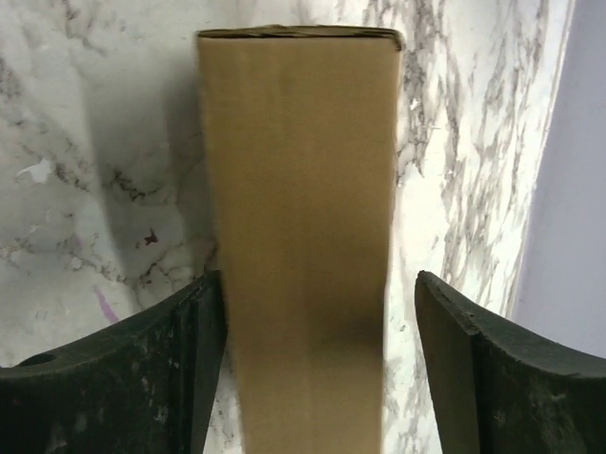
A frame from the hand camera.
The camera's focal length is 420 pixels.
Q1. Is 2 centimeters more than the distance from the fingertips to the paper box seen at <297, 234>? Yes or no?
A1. No

